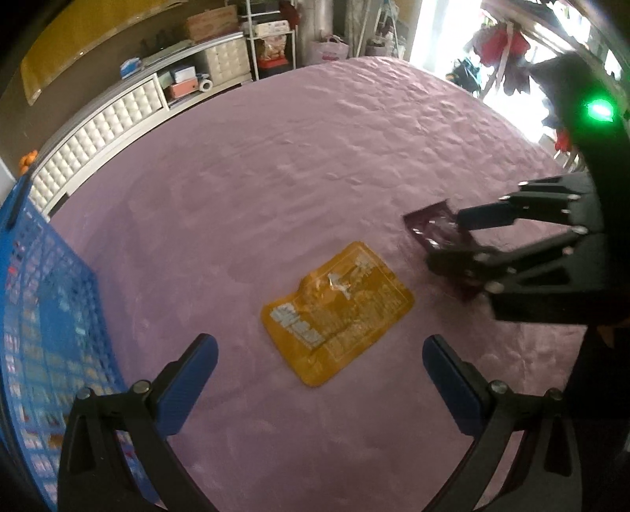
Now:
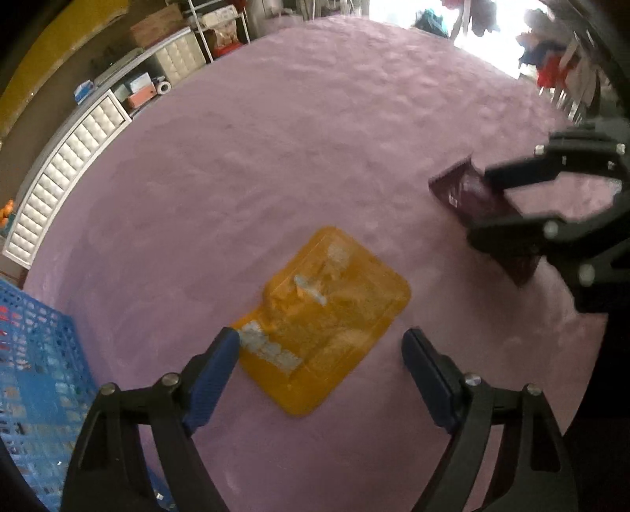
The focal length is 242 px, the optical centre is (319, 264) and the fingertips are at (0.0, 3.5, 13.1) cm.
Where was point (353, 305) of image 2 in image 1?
[370, 304]
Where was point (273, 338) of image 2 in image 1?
[303, 318]
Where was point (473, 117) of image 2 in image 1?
[485, 174]
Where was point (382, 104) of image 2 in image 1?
[413, 152]
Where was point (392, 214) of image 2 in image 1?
[408, 241]
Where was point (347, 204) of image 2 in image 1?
[375, 227]
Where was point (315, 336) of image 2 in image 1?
[337, 323]
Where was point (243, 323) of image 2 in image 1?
[279, 303]
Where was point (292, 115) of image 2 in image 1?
[339, 146]
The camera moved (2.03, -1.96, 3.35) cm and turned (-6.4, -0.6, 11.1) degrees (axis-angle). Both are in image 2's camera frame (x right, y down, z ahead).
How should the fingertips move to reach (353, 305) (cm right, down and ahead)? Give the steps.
Same point in image 1: (370, 304)
Lens distortion: small
Corrected for the turn = (370, 304) rotated by (6.4, 0.6, -11.1) degrees = (376, 266)
Parallax in y = 266 - 305 = -39 px
Pixels from centre = 266 - 264 = 2 px
Depth = (focal length × move down - pixels from centre × move ahead) / parallax = (242 × (-1.96) - 2 × 3.35) / (-39) = (-474.32 - 6.7) / (-39) = -481.02 / (-39) = 12.3 cm
Right of the camera = (x - centre x) × depth / focal length = (353 - 319) × 12.3 / 242 = 1.7 cm
Down from the camera = (y - centre y) × depth / focal length = (305 - 264) × 12.3 / 242 = 2.1 cm
From the fingertips = (right, down, depth) - fingertips = (1.7, 2.1, 12.3) - (0.0, 3.5, 13.1) = (1.7, -1.4, -0.8) cm
Between the fingers? maybe
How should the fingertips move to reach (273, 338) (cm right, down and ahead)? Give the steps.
Same point in image 1: (303, 318)
Lens distortion: small
Corrected for the turn = (303, 318) rotated by (6.4, 0.6, -11.1) degrees = (314, 292)
Parallax in y = 292 - 338 = -46 px
Pixels from centre = 292 - 264 = 28 px
Depth = (focal length × move down - pixels from centre × move ahead) / parallax = (242 × (-1.96) - 28 × 3.35) / (-46) = (-474.32 - 93.8) / (-46) = -568.12 / (-46) = 12.4 cm
Right of the camera ≈ -2.5 cm
Down from the camera ≈ 3.9 cm
From the fingertips = (right, down, depth) - fingertips = (-2.5, 3.9, 12.4) - (0.0, 3.5, 13.1) = (-2.5, 0.4, -0.7) cm
Between the fingers? maybe
